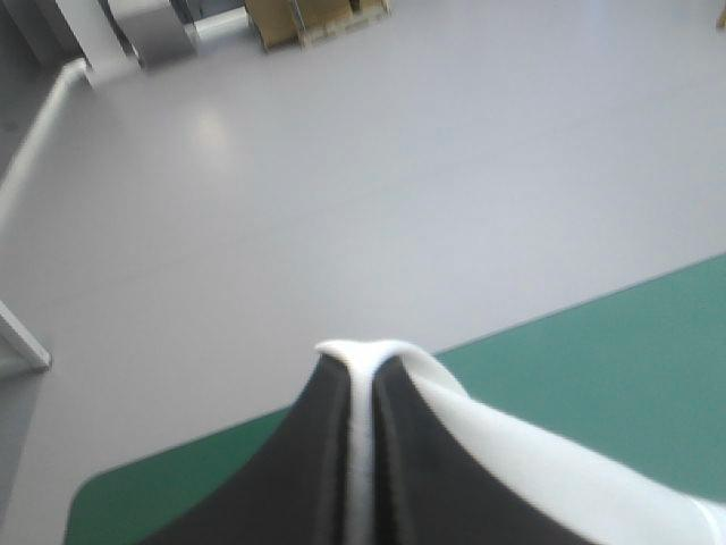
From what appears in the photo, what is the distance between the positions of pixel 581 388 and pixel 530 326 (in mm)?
108

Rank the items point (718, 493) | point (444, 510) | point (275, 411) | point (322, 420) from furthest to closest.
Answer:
point (275, 411) > point (718, 493) > point (322, 420) > point (444, 510)

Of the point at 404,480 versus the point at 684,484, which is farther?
the point at 684,484

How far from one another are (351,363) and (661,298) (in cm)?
70.6

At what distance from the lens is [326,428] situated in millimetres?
86

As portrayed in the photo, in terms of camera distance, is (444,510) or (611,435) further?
(611,435)

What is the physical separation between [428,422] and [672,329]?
0.679 meters

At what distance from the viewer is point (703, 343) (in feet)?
2.091

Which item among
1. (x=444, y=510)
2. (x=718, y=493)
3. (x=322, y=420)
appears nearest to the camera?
(x=444, y=510)

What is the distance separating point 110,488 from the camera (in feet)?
2.222

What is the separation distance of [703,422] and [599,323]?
0.160m

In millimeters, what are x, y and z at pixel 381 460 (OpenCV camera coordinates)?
(4, 35, 90)

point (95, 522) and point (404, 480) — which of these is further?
point (95, 522)

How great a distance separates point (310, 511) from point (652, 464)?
58.8cm

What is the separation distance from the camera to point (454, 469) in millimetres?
75

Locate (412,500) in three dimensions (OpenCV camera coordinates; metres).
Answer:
(0.006, 0.030, 0.067)

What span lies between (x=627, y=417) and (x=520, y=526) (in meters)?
0.608

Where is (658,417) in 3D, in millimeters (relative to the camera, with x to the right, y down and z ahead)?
(308, 177, 582)

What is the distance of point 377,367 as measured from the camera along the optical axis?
0.107m

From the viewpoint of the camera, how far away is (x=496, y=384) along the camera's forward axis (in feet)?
2.168

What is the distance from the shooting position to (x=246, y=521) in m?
0.062

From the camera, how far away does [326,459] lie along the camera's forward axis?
8.0cm

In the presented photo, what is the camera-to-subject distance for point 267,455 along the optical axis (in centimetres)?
8.0
